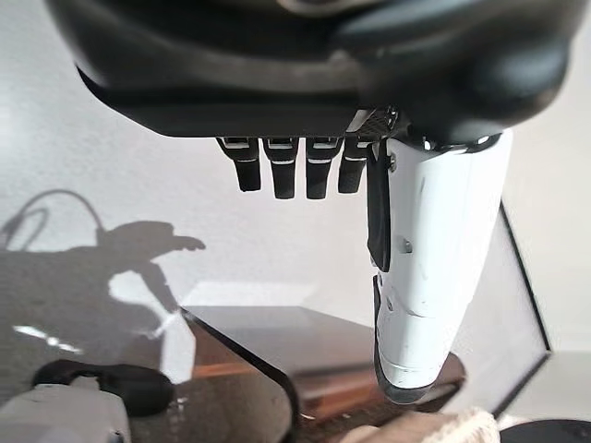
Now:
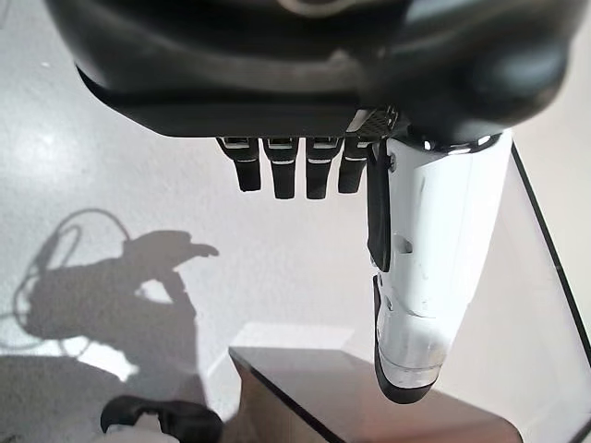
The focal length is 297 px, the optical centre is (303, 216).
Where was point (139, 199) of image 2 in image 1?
[68, 150]
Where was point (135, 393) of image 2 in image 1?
[72, 357]
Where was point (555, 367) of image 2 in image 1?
[508, 320]
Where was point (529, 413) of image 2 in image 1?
[484, 361]
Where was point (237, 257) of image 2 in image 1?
[187, 214]
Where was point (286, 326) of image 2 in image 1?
[243, 284]
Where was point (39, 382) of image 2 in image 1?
out of view
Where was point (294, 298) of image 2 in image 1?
[251, 257]
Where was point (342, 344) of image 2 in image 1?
[301, 301]
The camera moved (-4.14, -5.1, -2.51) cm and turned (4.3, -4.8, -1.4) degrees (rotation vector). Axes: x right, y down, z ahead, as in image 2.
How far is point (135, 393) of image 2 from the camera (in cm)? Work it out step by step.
Match in image 1: (72, 357)
Lens distortion: small
Corrected for the turn = (72, 357) rotated by (-4.3, 4.8, 1.4) degrees = (99, 370)
Parallax in x = 99 − 135 = -36 px
Pixels from centre = 99 − 303 = -204 px
Depth = (focal length × move right − pixels from centre × move ahead) / parallax = (297 × (-4.14) − (-204) × (-2.51)) / (-36) = (-1229.58 − 512.04) / (-36) = -1741.62 / (-36) = 48.4 cm
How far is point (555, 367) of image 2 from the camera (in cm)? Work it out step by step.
Match in image 1: (508, 320)
Lens distortion: small
Corrected for the turn = (508, 320) rotated by (-4.3, 4.8, 1.4) degrees = (551, 360)
Parallax in y = 360 − 367 = -7 px, too small to triangulate
Depth by eye ≈ 126.6 cm
